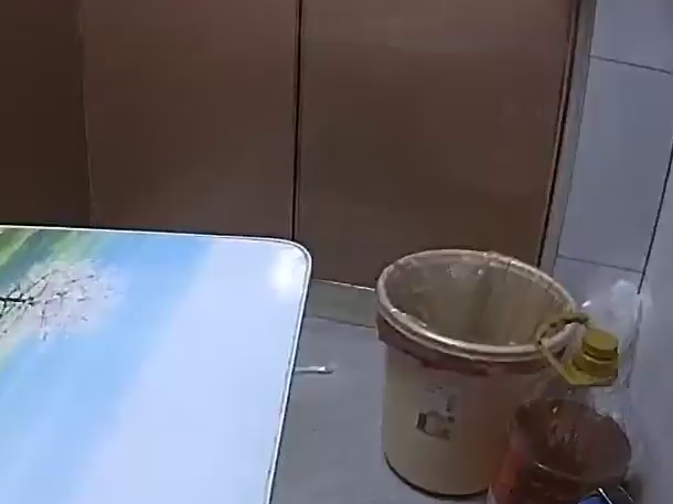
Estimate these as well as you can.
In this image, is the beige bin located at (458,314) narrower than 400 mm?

yes

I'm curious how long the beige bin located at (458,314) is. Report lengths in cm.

35.1

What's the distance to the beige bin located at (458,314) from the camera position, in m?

1.002

